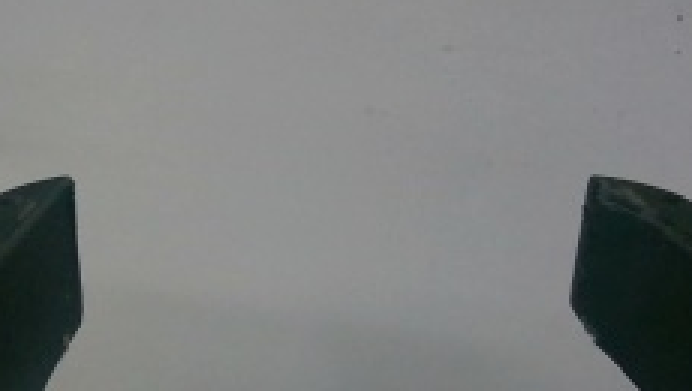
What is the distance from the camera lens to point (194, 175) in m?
0.246

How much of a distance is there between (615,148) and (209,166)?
151 mm

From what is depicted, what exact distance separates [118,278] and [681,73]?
0.765 ft

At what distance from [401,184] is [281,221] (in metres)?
0.046

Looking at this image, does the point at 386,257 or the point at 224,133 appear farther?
the point at 224,133

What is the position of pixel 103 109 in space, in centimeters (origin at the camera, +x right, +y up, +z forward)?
(-10.5, 3.7, 27.1)

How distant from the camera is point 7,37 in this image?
306 mm

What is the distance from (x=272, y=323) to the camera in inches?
8.18

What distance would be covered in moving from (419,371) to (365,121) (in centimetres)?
10.5

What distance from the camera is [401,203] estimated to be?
0.238m

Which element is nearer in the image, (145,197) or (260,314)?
(260,314)

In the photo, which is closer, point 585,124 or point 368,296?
point 368,296

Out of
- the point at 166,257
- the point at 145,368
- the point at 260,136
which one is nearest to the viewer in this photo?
the point at 145,368

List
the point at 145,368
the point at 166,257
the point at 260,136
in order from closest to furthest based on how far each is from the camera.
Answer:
the point at 145,368, the point at 166,257, the point at 260,136

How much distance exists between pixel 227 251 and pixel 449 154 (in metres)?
0.091

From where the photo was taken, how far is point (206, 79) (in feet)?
0.923

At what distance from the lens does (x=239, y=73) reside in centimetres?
28.3

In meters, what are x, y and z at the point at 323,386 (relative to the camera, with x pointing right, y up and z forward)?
(-0.007, -0.056, 0.195)

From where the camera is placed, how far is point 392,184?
9.56 inches

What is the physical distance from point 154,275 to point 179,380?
0.131 feet

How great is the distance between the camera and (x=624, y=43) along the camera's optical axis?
0.291m

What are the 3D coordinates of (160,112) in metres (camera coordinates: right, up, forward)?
(-0.079, 0.035, 0.269)

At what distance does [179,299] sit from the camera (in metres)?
0.213
